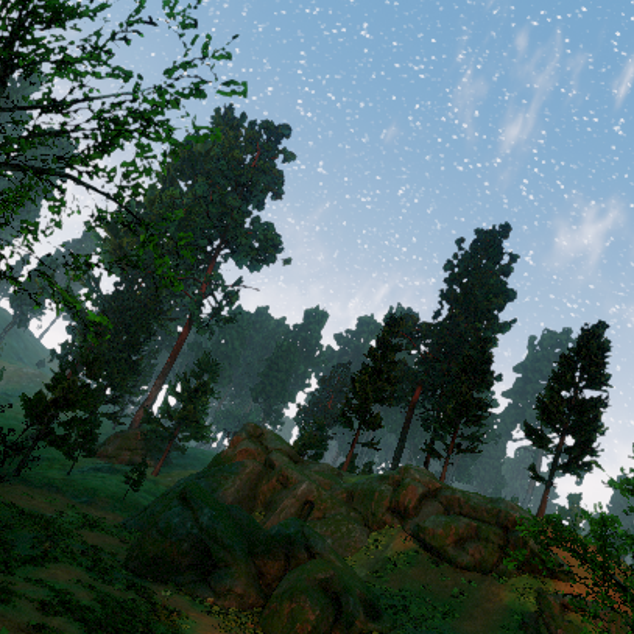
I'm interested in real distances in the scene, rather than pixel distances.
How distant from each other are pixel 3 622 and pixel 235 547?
14.3m

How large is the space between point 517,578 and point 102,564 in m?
22.0

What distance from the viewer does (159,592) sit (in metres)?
21.7

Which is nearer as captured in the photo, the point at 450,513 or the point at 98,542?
the point at 98,542

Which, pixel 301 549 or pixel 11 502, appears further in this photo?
pixel 11 502

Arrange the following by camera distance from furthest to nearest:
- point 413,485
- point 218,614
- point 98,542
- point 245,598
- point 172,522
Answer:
point 413,485
point 98,542
point 172,522
point 245,598
point 218,614

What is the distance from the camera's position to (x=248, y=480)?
122ft

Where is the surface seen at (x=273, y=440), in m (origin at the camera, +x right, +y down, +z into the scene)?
(-4.13, 11.20, 44.21)

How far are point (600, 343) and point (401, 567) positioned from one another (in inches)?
916

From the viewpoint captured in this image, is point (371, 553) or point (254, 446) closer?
point (371, 553)

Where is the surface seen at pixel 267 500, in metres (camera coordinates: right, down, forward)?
(-4.01, 14.29, 37.60)

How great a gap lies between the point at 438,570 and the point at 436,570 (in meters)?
0.09

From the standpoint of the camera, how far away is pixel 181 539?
958 inches

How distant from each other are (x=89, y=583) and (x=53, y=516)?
13.4m

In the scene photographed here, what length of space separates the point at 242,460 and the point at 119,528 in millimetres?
13525

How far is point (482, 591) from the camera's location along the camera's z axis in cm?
2732

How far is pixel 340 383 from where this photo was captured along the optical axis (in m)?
79.6

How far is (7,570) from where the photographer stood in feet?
57.2

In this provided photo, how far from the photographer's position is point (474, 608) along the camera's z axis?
2633 centimetres

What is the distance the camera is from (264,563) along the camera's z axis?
25253 millimetres

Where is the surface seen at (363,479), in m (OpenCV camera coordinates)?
(3.47, 12.87, 39.25)

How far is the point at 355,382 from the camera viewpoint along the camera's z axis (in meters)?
47.5

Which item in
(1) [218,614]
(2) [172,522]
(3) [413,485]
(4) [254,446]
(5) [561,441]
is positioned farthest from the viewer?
(4) [254,446]
